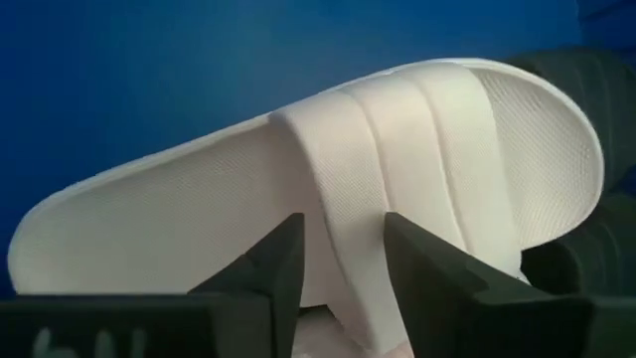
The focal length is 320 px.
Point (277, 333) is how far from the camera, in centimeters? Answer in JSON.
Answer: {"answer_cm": 6.5}
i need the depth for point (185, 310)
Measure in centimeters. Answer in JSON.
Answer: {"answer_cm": 3.4}
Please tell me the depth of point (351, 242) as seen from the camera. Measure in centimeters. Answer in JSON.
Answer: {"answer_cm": 10.9}
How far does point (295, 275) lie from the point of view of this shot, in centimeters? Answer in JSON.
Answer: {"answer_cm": 8.3}
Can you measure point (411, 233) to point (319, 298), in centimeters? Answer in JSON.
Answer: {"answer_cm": 6.0}
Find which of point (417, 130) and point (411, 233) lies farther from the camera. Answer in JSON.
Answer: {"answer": "point (417, 130)"}
